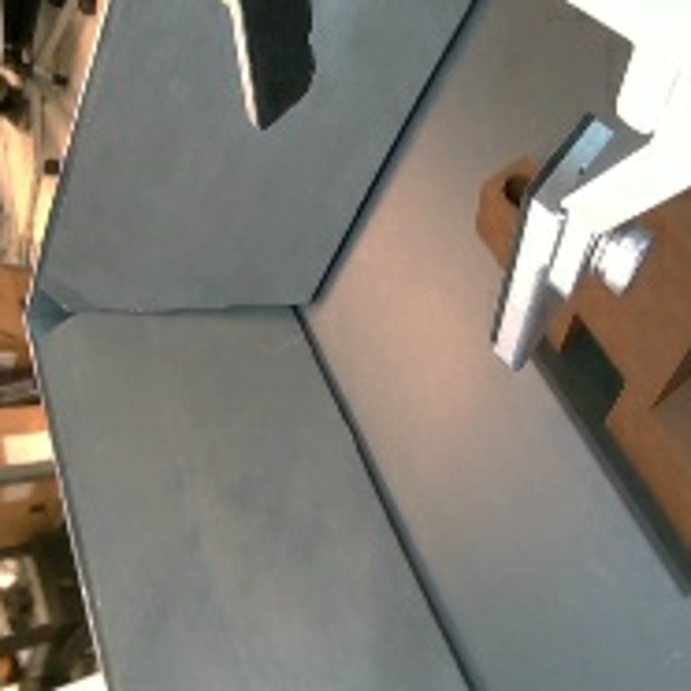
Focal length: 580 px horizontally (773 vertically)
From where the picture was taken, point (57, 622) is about 219.7 cm away.
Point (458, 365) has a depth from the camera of 37.5 cm.
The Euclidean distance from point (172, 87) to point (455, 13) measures 20.2 cm.
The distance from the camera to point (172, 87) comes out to 41.4 cm.
